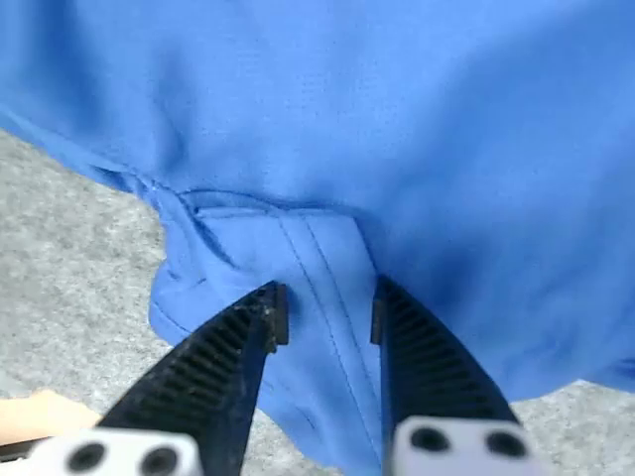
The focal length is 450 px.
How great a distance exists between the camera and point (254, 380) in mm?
111

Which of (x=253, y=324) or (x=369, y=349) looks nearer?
(x=253, y=324)

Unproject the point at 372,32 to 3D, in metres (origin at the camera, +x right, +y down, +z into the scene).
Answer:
(0.015, -0.050, 0.112)

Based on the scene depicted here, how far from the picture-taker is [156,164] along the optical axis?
0.13 metres

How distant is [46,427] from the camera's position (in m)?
0.20

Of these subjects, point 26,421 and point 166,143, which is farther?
point 26,421

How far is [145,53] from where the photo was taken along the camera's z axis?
0.12 metres

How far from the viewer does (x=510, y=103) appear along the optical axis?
116mm

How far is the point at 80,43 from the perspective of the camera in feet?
0.38

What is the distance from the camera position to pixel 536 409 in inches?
6.89

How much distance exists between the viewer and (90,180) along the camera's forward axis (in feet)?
0.45

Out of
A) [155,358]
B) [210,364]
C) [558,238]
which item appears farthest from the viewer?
[155,358]

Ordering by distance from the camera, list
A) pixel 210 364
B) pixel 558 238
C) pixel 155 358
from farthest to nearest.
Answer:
pixel 155 358 → pixel 558 238 → pixel 210 364

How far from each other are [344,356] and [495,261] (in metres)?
0.06

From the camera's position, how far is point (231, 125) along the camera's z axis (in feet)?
0.41

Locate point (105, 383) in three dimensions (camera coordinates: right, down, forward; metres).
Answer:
(-0.084, 0.061, 0.185)

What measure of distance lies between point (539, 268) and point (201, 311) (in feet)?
0.34

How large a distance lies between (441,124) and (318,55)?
0.119 ft

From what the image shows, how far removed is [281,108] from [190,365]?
0.07 m

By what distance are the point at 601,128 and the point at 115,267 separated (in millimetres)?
150

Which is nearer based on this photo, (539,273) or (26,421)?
(539,273)

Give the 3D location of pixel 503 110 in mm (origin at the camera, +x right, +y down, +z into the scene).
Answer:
(49, -32, 117)

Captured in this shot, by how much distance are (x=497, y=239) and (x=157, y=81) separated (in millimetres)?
104
